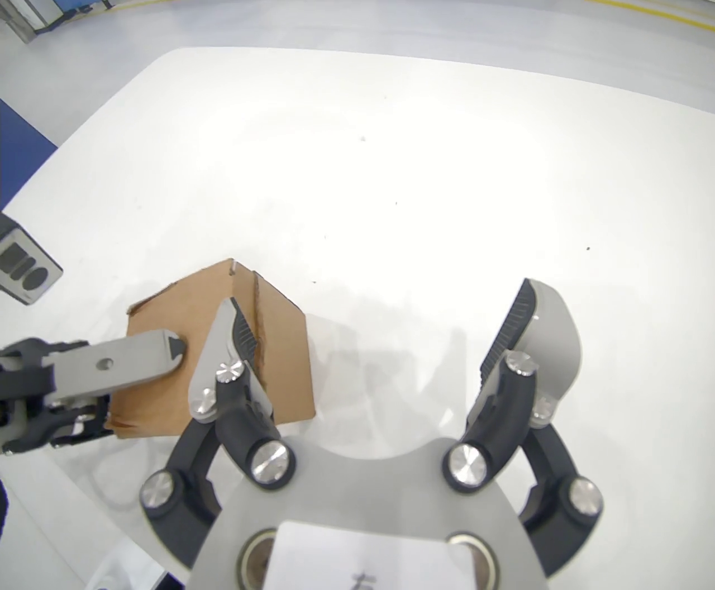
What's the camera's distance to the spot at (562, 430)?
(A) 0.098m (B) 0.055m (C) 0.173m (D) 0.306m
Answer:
(C) 0.173m
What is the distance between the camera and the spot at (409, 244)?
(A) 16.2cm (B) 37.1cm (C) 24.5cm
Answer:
(C) 24.5cm
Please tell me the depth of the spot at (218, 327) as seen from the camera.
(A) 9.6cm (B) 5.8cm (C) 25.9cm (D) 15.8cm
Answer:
(A) 9.6cm
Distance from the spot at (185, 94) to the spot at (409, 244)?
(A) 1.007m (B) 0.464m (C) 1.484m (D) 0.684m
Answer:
(B) 0.464m
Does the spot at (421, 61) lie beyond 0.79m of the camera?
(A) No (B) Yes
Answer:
(A) No
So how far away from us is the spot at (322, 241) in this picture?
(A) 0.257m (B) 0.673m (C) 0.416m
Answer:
(A) 0.257m
